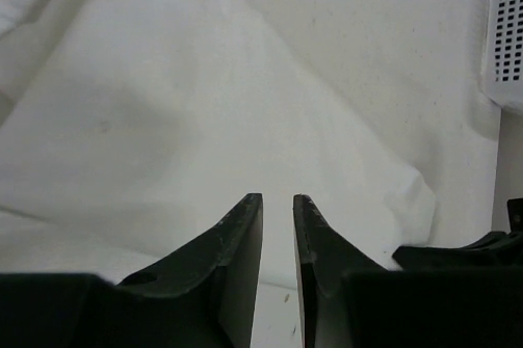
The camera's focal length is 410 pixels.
What distance is the white garment at (170, 106) from the camera at?
=> Approx. 17.9 centimetres
The gripper needs to line up with the white garment at (170, 106); what side-to-side move does that take?
=> Left: 4.8 centimetres
